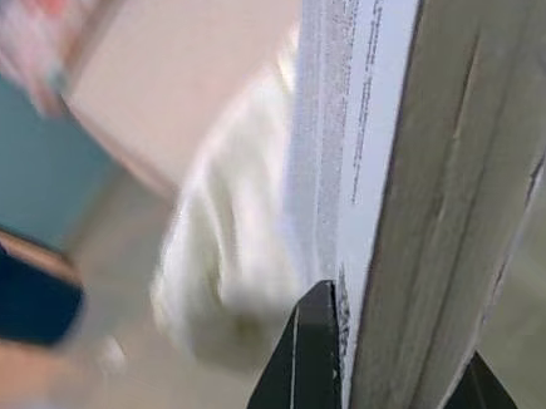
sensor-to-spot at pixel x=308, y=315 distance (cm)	8.2
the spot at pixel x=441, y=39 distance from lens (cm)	5.1
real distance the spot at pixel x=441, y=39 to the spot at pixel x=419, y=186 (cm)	1.5
